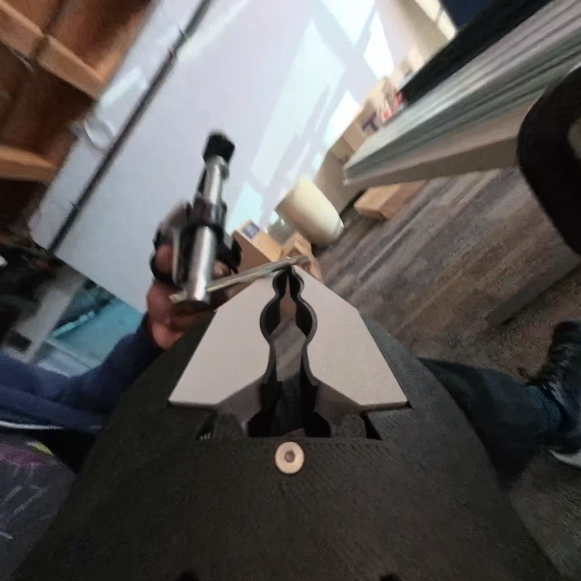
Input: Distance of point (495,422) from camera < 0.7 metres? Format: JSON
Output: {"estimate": true}
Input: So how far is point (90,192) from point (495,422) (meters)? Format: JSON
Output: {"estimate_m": 4.39}
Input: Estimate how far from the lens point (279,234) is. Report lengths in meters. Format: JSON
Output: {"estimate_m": 3.62}
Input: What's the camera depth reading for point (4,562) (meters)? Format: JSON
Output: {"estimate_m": 0.18}
